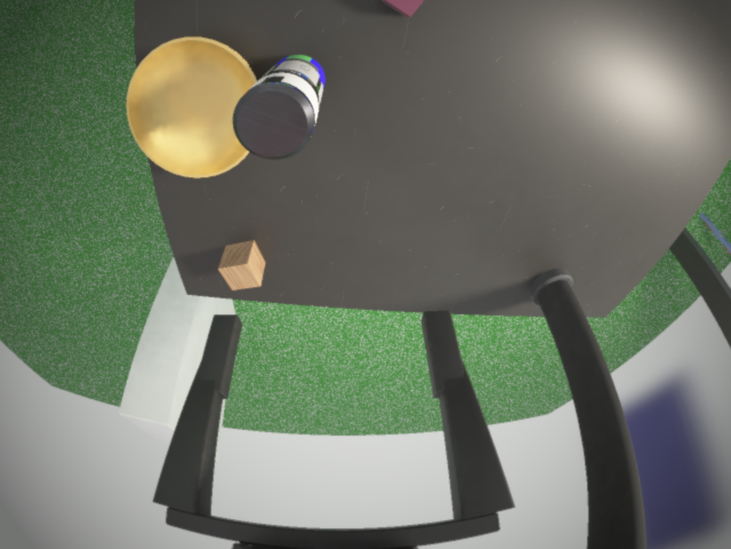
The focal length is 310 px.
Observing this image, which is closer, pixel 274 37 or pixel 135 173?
pixel 274 37

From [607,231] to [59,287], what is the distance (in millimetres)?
2805

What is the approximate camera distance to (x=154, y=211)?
116.9cm

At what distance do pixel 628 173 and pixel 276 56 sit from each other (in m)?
0.502

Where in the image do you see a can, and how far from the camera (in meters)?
(280, 109), 0.164 meters

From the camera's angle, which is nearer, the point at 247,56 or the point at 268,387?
the point at 247,56

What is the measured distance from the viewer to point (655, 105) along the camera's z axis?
0.256 meters

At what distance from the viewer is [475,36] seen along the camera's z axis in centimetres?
23.0

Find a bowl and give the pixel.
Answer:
(189, 105)

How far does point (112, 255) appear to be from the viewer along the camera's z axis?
4.357ft

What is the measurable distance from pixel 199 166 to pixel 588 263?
646mm

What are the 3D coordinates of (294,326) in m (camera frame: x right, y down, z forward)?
(-0.442, 0.322, 1.888)

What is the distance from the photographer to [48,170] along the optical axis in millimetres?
885

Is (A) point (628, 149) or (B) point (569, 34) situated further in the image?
(A) point (628, 149)

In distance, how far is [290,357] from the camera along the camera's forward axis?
7.187 feet

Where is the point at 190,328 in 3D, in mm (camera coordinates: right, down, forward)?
(-633, 196, 999)

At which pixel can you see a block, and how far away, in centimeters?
(242, 265), 38.2 centimeters

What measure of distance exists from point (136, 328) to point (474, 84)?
8.112 feet

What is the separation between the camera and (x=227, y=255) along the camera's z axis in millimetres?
398

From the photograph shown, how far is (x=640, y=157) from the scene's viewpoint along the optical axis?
0.320m
